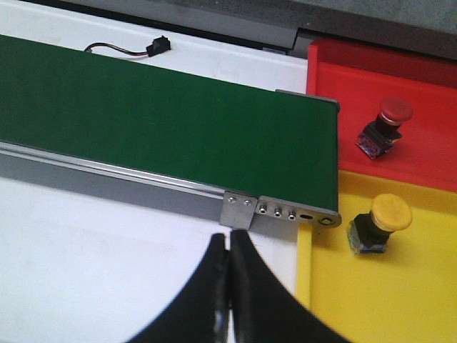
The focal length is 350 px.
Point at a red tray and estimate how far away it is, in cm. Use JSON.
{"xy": [354, 74], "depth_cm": 56.2}
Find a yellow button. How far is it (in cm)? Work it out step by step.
Pixel: (390, 212)
Edge pixels: (371, 212), (411, 212)
Span in the image = 411 - 371 = 40 px
Physical span: about 3.7 cm
Depth = focal length * physical span / span in the image = 350 * 3.7 / 40 = 32.4 cm
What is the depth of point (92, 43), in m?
0.53
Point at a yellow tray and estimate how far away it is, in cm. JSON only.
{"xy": [395, 296], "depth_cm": 35.7}
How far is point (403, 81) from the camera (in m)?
0.56
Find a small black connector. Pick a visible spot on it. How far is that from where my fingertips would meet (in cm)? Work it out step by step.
Where the fingertips would meet: pixel (235, 259), depth: about 11.7 cm
Small black connector: pixel (161, 44), depth: about 54.2 cm
Ahead = object depth - fingertip depth = 54.2 - 11.7 = 42.5 cm
Right of the fingertips: about -10.3 cm
Down from the fingertips: about -21.3 cm
Distance = sqrt(ahead^2 + right^2 + down^2) = sqrt(42.5^2 + (-10.3)^2 + (-21.3)^2) = 48.6 cm
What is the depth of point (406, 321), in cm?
34.3
